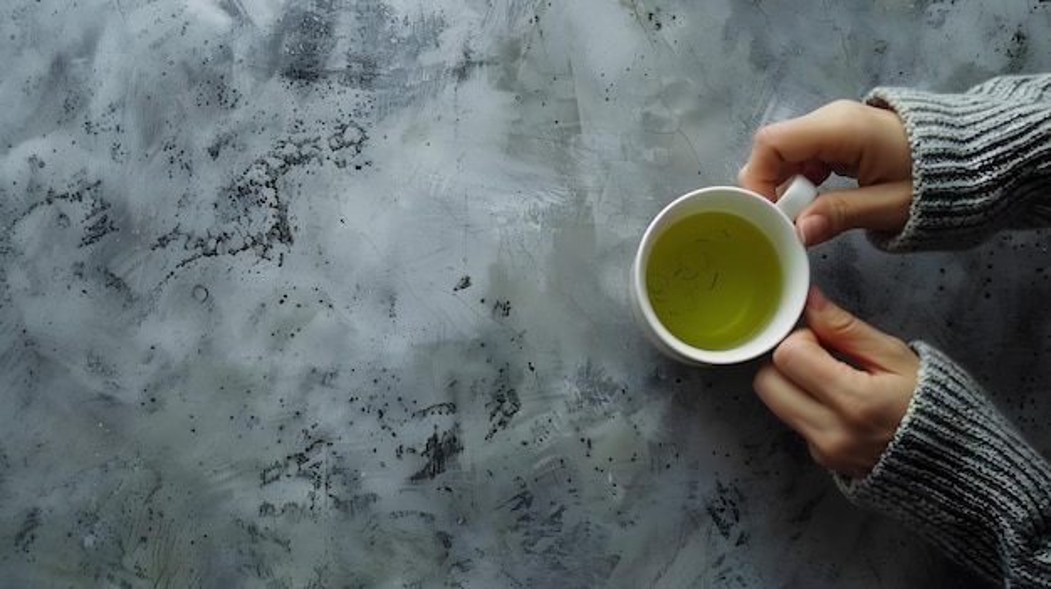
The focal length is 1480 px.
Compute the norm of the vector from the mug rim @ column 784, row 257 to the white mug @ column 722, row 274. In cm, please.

3.4

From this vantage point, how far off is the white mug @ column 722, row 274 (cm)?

72.0

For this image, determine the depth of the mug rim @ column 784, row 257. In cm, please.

70.1

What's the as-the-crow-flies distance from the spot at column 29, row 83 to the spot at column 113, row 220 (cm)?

8.3

